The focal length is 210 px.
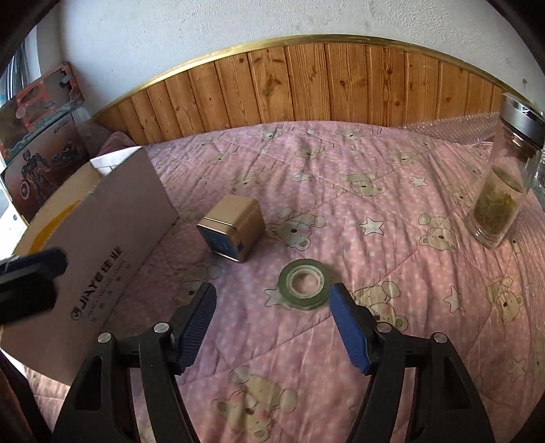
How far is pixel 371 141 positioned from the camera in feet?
1.177

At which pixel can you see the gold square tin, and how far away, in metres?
[231,232], 0.188 metres

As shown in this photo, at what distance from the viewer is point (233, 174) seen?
341 mm

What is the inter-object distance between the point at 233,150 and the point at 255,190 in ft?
0.584

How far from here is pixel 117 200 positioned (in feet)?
0.604

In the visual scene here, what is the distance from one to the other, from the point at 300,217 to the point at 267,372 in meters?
0.171

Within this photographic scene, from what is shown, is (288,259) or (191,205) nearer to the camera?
(288,259)

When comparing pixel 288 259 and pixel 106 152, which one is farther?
pixel 106 152

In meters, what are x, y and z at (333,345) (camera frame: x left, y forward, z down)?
(-0.048, 0.142, 0.090)

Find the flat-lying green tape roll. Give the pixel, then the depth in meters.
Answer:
[303, 285], 0.184 meters

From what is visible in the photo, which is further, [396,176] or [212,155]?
[212,155]

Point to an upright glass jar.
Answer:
(504, 184)

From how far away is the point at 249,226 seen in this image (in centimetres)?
20.2

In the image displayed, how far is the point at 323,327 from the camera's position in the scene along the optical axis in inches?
6.06

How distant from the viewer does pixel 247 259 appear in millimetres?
216

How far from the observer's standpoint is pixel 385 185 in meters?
0.263

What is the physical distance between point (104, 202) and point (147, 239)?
0.269 ft

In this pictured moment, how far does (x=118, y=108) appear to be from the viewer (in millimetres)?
528

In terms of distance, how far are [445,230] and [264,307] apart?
226 millimetres

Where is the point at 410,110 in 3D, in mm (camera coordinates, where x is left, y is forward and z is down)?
(-326, 355, -286)
